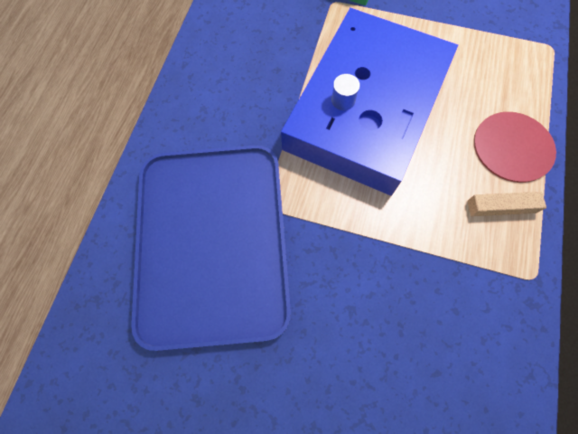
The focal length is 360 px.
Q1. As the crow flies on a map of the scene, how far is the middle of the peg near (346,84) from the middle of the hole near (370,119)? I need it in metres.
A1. Around 0.041m

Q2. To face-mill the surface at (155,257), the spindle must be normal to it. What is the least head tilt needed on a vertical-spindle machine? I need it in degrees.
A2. Around 0 deg

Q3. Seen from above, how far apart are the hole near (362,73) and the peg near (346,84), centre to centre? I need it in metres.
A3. Around 0.046m

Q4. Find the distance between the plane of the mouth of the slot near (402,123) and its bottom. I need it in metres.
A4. Around 0.004m

